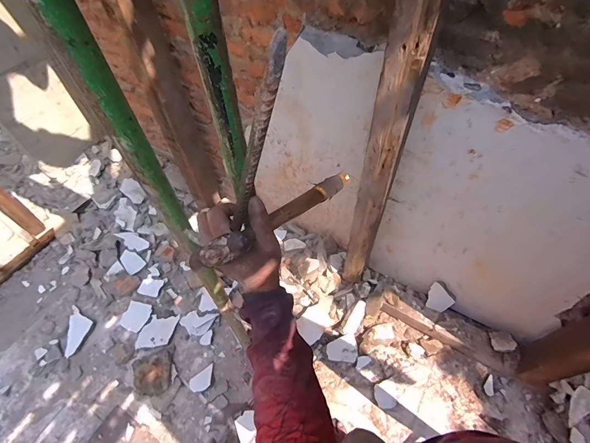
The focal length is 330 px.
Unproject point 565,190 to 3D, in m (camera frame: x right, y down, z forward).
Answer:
(0.652, -0.075, 0.798)

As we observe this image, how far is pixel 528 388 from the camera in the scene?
1235mm

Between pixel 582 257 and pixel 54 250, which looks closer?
pixel 582 257

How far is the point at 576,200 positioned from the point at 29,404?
1.91 meters

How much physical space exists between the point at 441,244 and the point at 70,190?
184.1cm

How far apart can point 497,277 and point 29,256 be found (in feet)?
6.73

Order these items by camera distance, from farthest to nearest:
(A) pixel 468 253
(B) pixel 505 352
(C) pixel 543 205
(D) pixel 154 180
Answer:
1. (B) pixel 505 352
2. (A) pixel 468 253
3. (C) pixel 543 205
4. (D) pixel 154 180

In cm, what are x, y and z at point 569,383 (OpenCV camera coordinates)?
(94.3, 55.6, 113.2)

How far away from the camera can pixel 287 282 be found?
4.650 feet

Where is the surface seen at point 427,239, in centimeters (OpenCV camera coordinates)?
(47.7, 6.6, 118.6)

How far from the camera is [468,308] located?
135.7 cm

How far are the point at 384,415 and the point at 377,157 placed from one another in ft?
3.22

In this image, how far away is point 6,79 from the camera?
148.0 cm

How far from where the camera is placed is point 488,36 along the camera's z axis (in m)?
0.66

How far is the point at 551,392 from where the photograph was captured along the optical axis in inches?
46.04

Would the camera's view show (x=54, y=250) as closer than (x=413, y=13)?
No

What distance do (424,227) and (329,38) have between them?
2.224ft

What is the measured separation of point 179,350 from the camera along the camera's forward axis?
1.37 metres

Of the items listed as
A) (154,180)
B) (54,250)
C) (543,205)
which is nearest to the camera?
(154,180)

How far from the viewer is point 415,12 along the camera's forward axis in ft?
1.84

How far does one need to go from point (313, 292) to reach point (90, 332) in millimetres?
972

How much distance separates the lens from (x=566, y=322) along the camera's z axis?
1.14m

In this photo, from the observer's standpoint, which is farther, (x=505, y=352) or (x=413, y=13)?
(x=505, y=352)
